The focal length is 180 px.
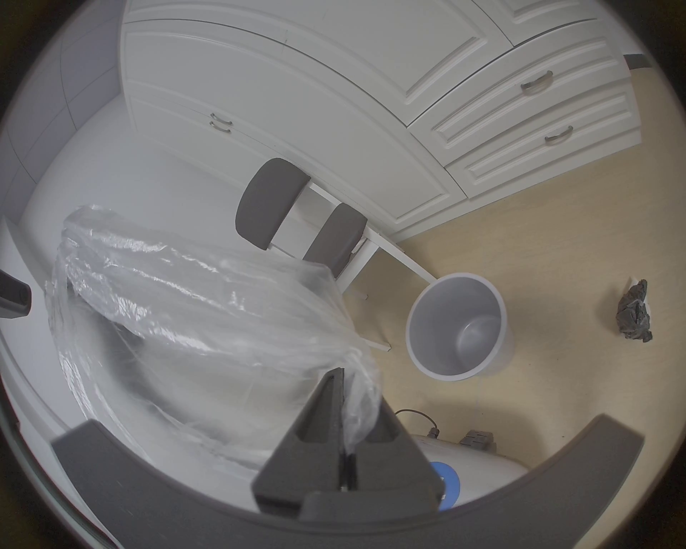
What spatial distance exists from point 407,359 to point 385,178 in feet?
2.301

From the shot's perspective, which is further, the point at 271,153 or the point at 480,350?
the point at 271,153

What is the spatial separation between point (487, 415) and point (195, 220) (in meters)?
1.522

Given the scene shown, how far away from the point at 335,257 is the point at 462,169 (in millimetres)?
532

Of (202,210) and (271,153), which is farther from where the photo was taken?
(202,210)

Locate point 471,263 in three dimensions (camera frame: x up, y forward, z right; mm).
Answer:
(41, 588, 465)

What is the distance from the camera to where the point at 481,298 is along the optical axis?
1.235 feet

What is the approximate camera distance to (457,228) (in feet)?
2.310

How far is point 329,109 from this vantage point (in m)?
0.461

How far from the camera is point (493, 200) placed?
572mm

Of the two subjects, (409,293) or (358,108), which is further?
(409,293)

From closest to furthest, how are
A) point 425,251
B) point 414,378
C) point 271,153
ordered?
point 414,378 < point 271,153 < point 425,251

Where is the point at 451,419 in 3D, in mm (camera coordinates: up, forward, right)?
(-417, 402, 313)

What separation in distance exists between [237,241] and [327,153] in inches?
29.49

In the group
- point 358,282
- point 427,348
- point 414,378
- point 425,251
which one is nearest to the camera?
point 427,348

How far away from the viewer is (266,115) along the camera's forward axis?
50.8 cm

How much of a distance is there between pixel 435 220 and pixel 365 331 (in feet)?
2.117

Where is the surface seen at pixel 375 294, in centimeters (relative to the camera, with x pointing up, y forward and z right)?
(-10.3, 99.4, 17.8)

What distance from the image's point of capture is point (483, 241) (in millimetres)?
574

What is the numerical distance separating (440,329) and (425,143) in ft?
1.857

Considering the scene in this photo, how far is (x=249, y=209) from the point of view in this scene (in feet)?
2.324

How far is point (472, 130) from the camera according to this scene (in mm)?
379

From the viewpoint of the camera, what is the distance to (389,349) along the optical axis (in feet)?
2.414
